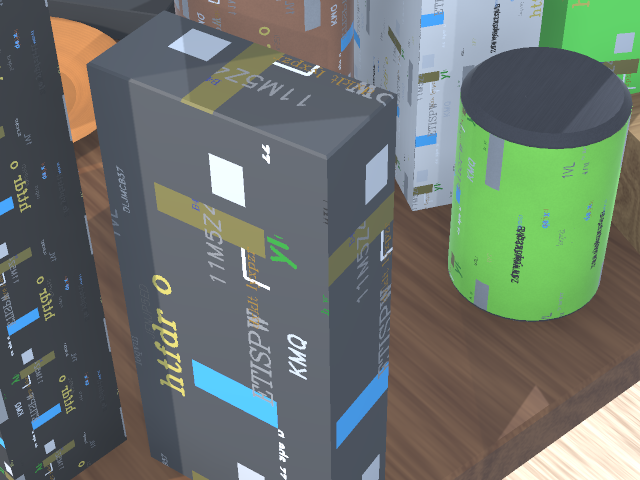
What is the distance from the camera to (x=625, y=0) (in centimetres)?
58.9

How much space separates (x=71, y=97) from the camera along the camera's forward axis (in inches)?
28.34

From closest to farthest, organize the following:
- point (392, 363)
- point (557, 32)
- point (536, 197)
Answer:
point (536, 197) → point (392, 363) → point (557, 32)

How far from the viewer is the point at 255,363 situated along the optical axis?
0.437 metres

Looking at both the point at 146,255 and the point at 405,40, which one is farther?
the point at 405,40

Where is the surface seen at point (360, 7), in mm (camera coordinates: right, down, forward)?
(22, -126, 666)

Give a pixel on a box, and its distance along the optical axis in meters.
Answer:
(250,251), 0.401 meters

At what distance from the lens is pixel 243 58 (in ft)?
1.292

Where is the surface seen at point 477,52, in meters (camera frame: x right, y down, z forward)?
(0.075, -0.089, 0.588)

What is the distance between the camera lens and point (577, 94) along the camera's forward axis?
1.740 feet

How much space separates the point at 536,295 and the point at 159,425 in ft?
0.599

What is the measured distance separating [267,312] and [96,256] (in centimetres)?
22.8

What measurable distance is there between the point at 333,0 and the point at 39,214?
0.205 m

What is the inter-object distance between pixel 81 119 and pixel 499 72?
25.8cm

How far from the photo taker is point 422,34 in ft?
1.879

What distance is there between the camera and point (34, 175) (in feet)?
1.379

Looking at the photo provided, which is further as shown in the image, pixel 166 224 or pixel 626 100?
pixel 626 100

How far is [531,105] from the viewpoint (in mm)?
525
